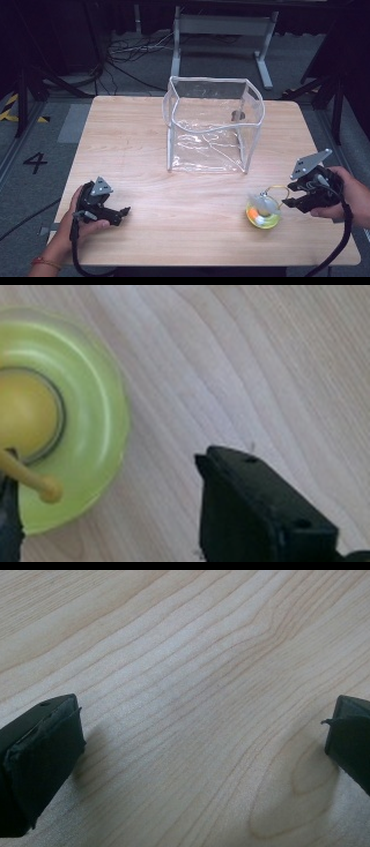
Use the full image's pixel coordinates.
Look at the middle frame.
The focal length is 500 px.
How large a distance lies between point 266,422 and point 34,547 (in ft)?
0.434

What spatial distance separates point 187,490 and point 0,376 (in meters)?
0.114

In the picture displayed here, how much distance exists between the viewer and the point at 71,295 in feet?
0.794

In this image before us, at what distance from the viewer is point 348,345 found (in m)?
0.289

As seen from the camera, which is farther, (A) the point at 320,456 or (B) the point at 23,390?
(A) the point at 320,456

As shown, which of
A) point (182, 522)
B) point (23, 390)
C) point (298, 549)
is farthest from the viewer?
point (182, 522)

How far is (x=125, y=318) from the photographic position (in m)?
0.250

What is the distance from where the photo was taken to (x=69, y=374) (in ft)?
0.588

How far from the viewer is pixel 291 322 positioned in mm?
279

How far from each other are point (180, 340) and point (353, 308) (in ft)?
0.321

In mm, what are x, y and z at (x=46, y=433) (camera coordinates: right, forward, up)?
(-50, 174, -4)

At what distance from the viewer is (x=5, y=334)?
174mm

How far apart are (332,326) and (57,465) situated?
0.576 ft

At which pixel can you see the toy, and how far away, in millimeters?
(16, 417), 170 millimeters

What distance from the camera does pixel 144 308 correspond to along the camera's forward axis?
0.253m

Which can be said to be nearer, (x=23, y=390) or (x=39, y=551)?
(x=23, y=390)

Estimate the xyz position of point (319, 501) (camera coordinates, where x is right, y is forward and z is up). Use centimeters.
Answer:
(6.6, 27.1, -4.0)

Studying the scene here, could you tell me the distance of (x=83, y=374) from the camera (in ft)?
0.593
